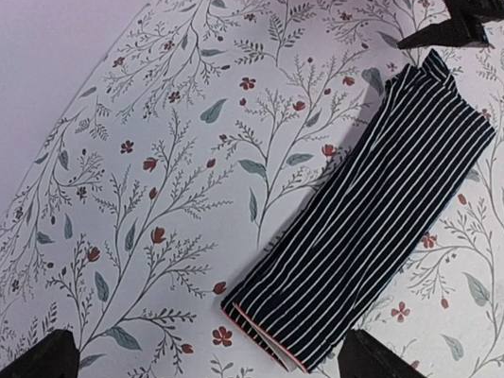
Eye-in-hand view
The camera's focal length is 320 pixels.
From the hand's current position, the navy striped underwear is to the right.
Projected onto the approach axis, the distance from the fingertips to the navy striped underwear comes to 0.12 metres.
